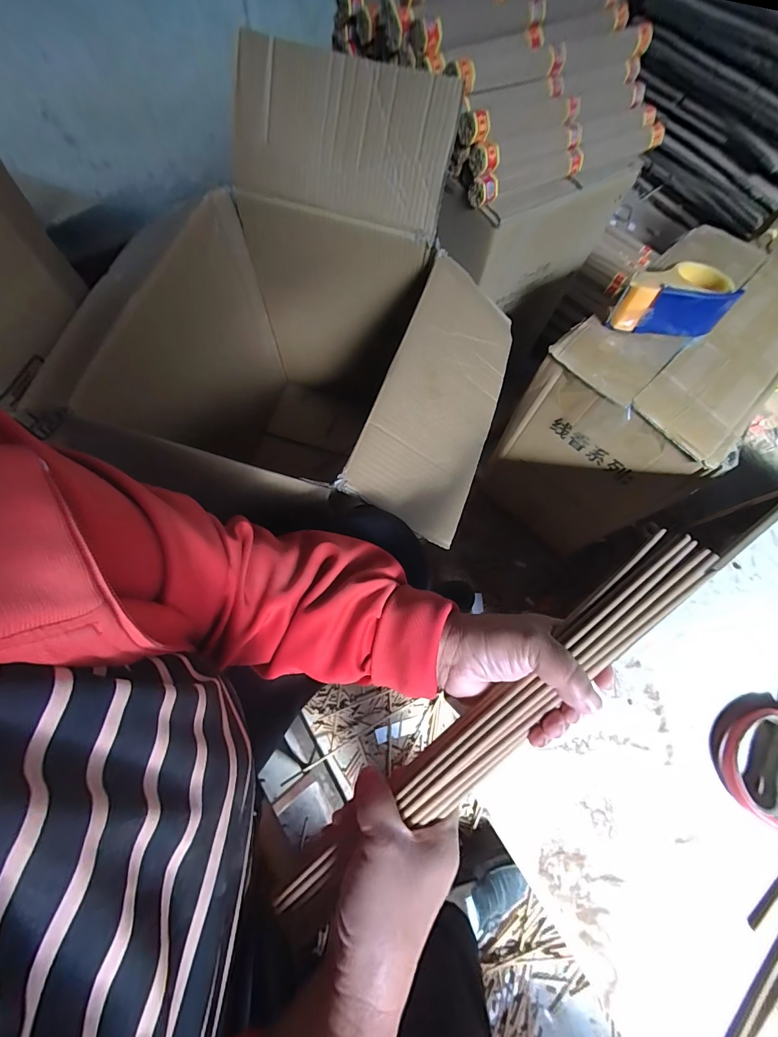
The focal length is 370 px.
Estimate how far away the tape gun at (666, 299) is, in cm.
51.5
